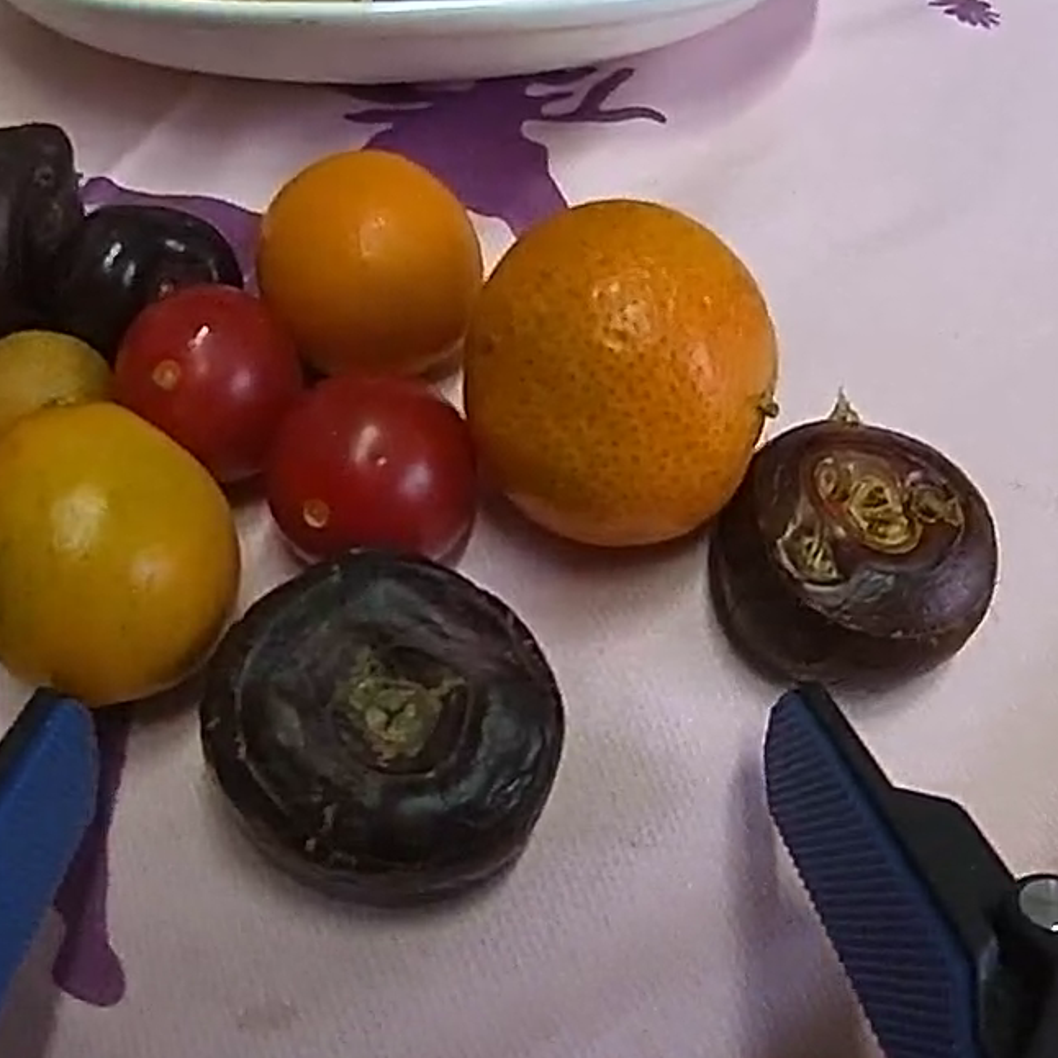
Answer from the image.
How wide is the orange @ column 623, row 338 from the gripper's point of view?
approx. 4.1 cm
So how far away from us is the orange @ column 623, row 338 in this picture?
approx. 12.2 cm
